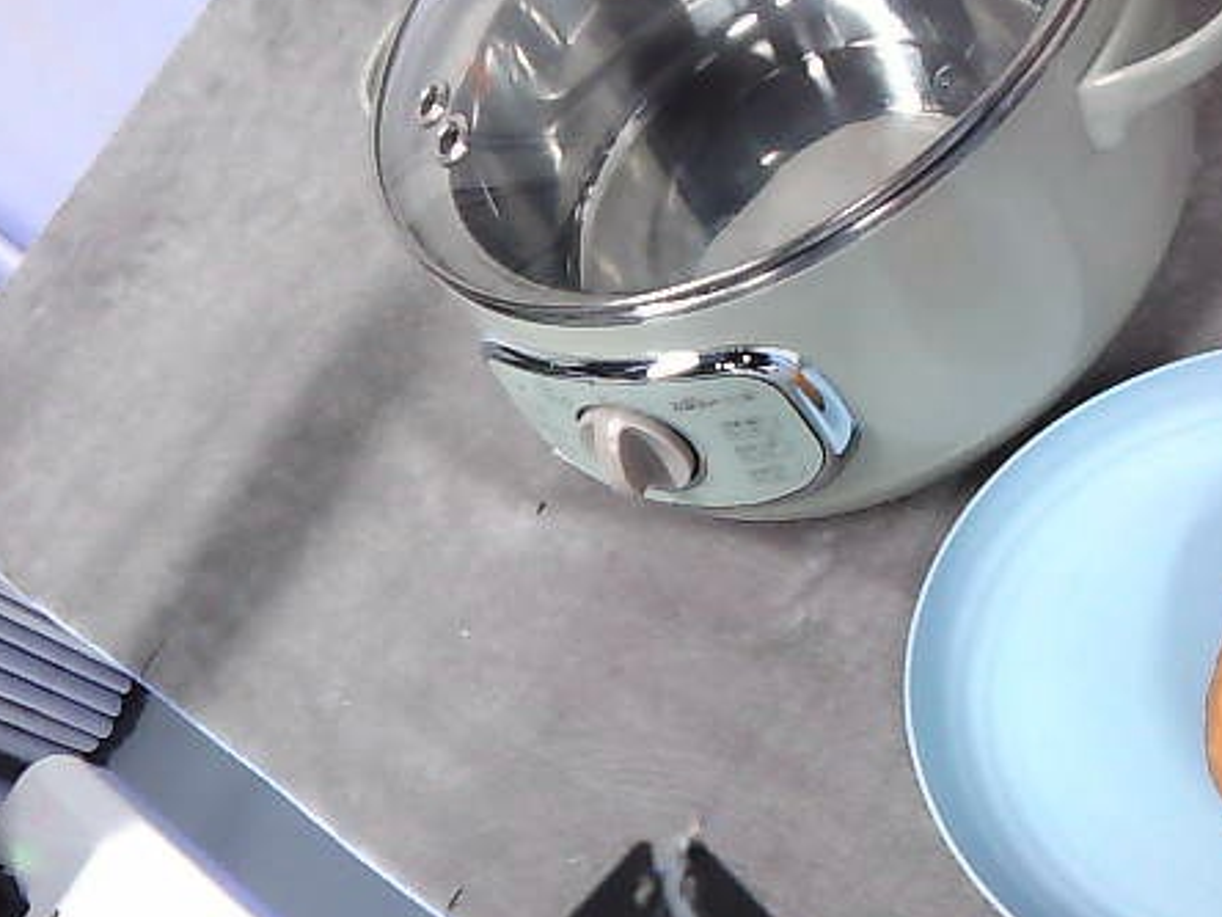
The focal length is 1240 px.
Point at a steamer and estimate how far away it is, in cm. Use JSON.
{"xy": [978, 279], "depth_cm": 34.2}
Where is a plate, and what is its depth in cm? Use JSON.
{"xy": [1060, 722], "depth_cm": 37.6}
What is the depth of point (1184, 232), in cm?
43.1
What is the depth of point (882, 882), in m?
0.385
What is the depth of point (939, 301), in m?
0.342
